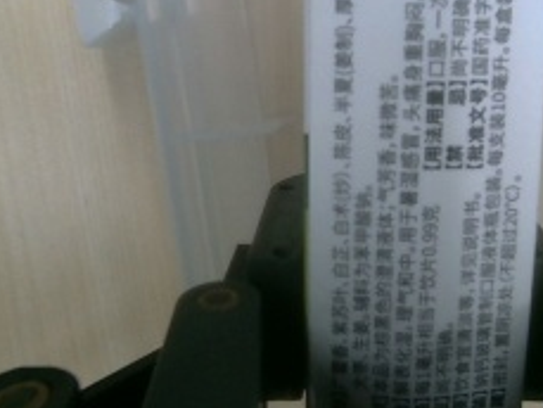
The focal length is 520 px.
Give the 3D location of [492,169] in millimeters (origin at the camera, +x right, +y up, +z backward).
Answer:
(29, 4, -64)

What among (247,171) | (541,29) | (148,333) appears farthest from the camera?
(148,333)

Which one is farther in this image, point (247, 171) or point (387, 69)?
point (247, 171)

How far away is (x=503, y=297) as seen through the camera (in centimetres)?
6.7

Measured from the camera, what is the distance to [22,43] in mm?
211

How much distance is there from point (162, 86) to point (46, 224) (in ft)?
0.250

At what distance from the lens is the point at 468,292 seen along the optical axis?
6.7 cm

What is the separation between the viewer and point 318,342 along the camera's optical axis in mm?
71

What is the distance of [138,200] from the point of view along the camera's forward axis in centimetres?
22.1

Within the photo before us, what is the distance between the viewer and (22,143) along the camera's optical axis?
8.67 inches

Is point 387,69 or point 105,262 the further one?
point 105,262

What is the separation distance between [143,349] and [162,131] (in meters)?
0.096

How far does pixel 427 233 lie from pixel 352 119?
0.018m

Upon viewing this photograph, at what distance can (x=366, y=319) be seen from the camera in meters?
0.069

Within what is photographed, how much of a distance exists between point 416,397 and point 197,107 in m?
0.161

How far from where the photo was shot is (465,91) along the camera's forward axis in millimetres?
62

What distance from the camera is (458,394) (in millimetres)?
70

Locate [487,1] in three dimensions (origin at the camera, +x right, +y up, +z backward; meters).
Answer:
(0.026, 0.025, -0.059)

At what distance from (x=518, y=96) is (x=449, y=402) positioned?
4.3 centimetres

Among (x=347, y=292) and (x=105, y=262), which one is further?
(x=105, y=262)

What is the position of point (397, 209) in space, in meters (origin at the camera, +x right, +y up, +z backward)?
(0.016, -0.001, -0.065)

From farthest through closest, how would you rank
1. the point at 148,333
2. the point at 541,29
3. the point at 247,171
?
the point at 148,333 > the point at 247,171 > the point at 541,29

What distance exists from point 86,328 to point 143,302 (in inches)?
1.10
